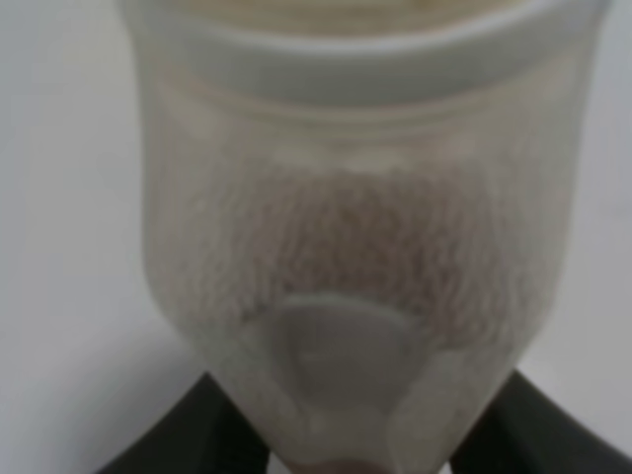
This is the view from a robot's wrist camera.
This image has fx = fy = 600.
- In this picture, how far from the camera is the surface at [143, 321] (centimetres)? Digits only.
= 18.0
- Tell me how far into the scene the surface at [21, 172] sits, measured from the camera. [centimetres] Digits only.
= 23.2
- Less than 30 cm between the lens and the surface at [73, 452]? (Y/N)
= Y.
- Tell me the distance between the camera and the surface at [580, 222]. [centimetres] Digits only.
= 16.2
